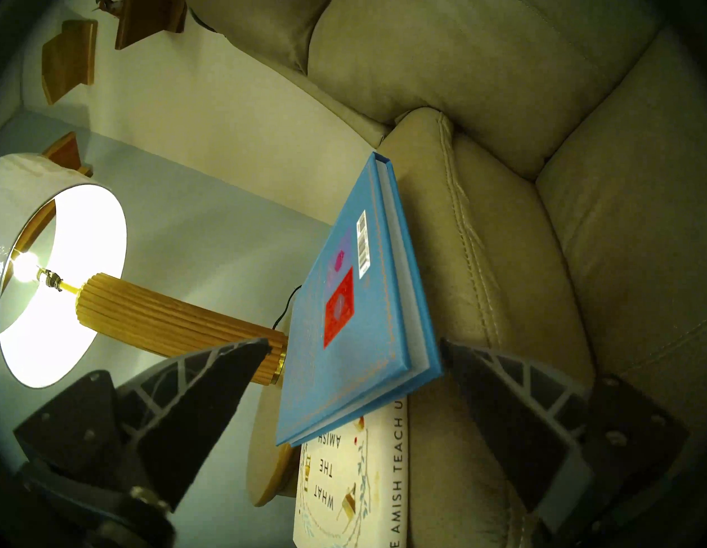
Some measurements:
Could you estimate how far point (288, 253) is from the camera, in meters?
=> Somewhere near 1.186 m.
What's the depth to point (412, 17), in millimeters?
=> 257 mm or so.
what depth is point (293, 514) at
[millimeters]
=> About 702 mm.
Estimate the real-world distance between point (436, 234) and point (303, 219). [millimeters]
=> Estimated: 1217 mm.
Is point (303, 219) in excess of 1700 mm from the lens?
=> No.
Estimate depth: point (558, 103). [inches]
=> That's 10.4 in.
